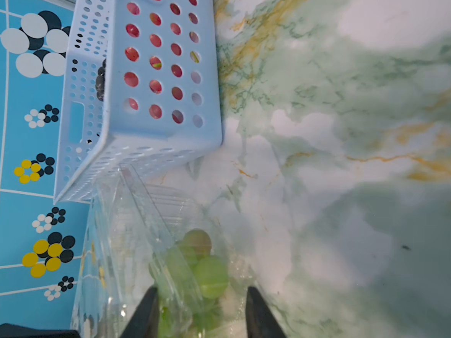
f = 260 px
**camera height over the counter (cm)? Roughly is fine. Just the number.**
11

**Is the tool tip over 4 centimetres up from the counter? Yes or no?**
Yes

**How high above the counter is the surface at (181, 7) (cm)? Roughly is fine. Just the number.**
4

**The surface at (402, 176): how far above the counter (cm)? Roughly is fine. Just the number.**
0

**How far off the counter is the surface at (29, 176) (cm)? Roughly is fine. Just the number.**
11

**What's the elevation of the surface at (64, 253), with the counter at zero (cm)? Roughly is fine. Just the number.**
2

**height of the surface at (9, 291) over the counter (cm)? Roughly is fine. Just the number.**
12

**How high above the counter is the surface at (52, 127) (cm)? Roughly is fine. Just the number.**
7

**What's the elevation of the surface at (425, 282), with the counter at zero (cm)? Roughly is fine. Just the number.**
0

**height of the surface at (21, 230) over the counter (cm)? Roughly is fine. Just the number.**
11

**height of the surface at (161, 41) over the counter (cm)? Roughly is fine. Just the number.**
5

